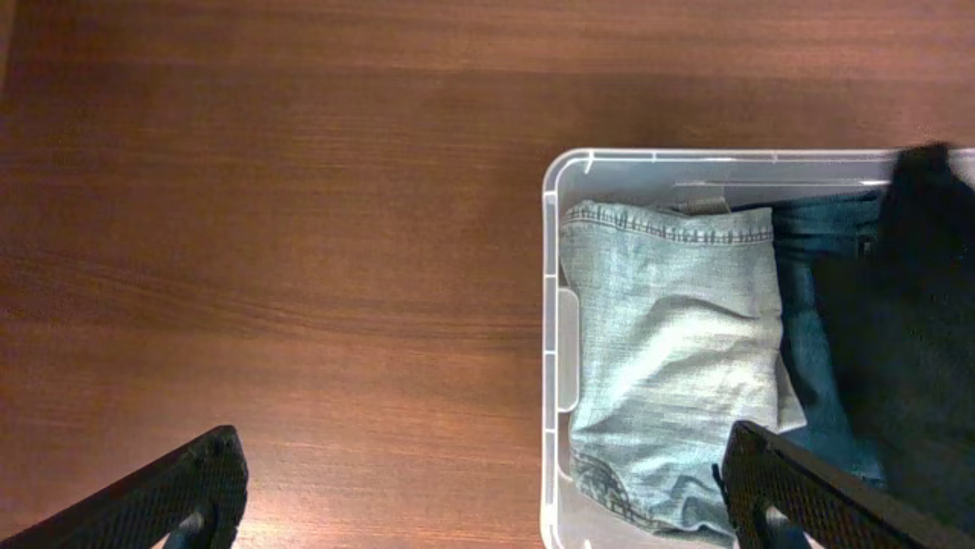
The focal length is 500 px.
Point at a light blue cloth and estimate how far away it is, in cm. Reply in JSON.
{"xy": [668, 272], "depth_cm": 37.4}
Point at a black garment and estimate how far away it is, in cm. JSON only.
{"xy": [916, 353], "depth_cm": 33.3}
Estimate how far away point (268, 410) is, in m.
0.477
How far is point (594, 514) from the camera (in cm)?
44.2
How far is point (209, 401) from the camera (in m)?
0.482
